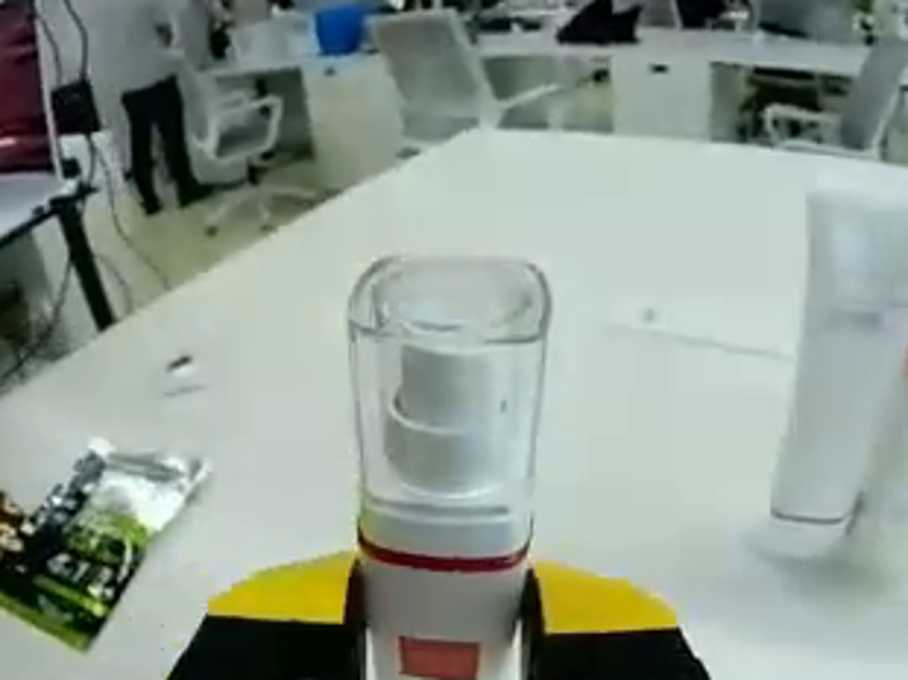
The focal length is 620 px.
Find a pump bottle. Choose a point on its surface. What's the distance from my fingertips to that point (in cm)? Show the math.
Where the fingertips would meet: at (486, 533), depth: about 12.8 cm
Pump bottle: at (446, 499), depth: about 8.8 cm
Forward = object depth - fingertip depth = 8.8 - 12.8 = -4.0 cm
Right of the fingertips: about -1.0 cm
Down from the fingertips: about -2.3 cm
Straight-line distance = sqrt(forward^2 + right^2 + down^2) = sqrt((-4.0)^2 + (-1.0)^2 + (-2.3)^2) = 4.7 cm
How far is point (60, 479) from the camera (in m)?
0.37
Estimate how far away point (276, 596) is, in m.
0.09
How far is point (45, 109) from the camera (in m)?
0.56
